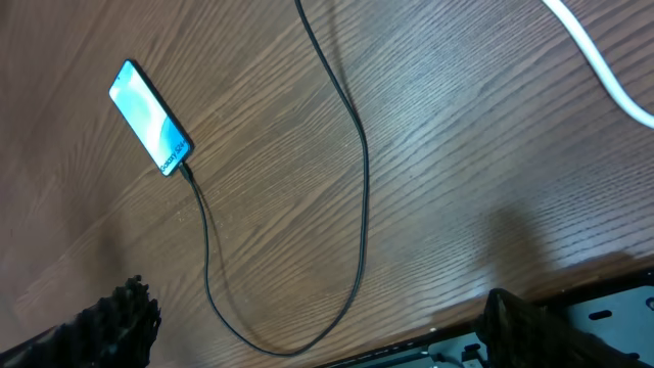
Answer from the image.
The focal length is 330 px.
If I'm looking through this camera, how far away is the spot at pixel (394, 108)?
The camera is 32.9 centimeters from the spot at pixel (394, 108).
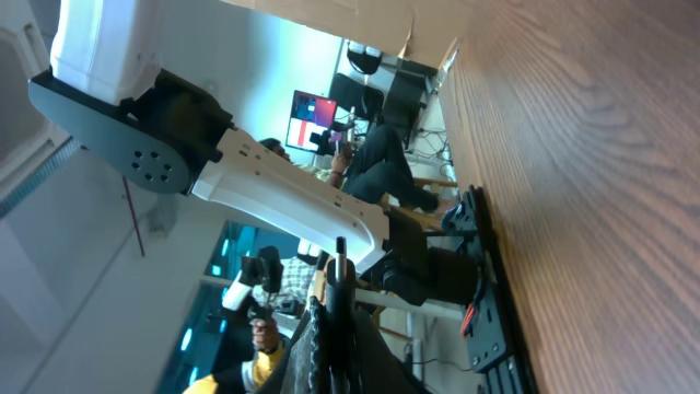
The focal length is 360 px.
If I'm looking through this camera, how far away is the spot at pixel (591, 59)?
The camera is 36.3 centimeters from the spot at pixel (591, 59).
